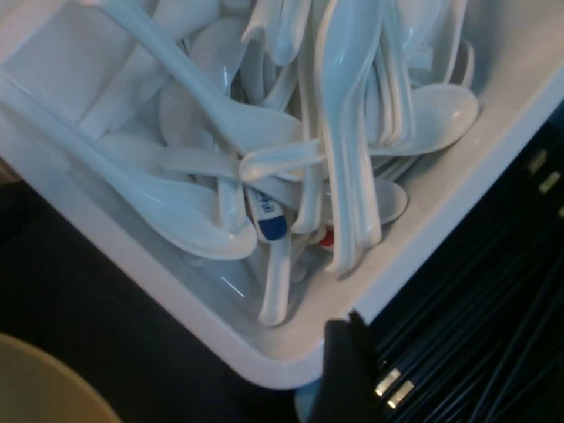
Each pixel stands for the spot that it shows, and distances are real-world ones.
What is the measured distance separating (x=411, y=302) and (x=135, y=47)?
223mm

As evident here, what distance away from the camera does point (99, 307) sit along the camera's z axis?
1.018 feet

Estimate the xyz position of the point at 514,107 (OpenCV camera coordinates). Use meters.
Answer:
(0.123, -0.055, 0.287)

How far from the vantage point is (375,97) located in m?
0.29

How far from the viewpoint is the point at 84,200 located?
239mm

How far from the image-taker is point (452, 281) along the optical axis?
34.3 cm

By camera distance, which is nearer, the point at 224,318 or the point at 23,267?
the point at 224,318

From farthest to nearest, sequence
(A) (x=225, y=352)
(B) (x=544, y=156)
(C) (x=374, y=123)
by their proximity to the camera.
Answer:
(B) (x=544, y=156), (C) (x=374, y=123), (A) (x=225, y=352)

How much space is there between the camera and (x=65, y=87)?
0.27 meters

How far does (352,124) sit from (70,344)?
0.667ft

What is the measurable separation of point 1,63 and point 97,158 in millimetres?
58

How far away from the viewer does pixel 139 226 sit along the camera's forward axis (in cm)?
26.7

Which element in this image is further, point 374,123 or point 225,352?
point 374,123

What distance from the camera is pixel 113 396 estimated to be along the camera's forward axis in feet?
1.01

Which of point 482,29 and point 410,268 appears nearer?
point 410,268

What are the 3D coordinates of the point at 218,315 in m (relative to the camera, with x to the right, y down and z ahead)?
(-0.030, 0.049, 0.249)

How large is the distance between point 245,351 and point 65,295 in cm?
12.8

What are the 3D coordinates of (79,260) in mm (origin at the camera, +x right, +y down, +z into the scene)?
(-119, 29, 311)

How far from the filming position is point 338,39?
0.27m

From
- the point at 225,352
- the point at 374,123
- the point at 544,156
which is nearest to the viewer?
the point at 225,352

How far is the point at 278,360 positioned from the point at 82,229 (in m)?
0.11

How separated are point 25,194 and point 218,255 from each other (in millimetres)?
121

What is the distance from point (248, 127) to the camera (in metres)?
0.27
